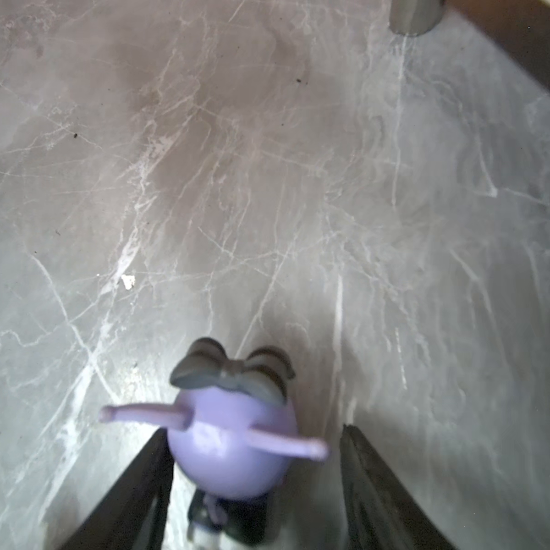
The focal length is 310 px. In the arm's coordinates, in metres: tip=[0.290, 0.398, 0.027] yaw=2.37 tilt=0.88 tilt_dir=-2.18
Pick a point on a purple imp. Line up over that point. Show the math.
Purple imp: at (231, 452)
Going straight down, the gripper lands at: (252, 442)
Error right in the picture ~ -0.001 m
Error up in the picture ~ 0.000 m
Picture right, in the arm's axes = (cos(yaw), sin(yaw)) = (cos(2.37), sin(2.37)) = (-0.717, 0.697)
Picture up, in the arm's axes = (-sin(yaw), cos(yaw)) = (-0.697, -0.717)
Move = error right * picture right + error up * picture up = -0.001 * (-0.717, 0.697) + 0.000 * (-0.697, -0.717) = (0.001, -0.001) m
Goal = tip + move = (0.290, 0.398) + (0.001, -0.001) = (0.291, 0.397) m
Distance to move = sqrt(0.001**2 + (-0.001)**2) = 0.001 m
Lined up already (within 0.02 m)? 0.001 < 0.02, so yes
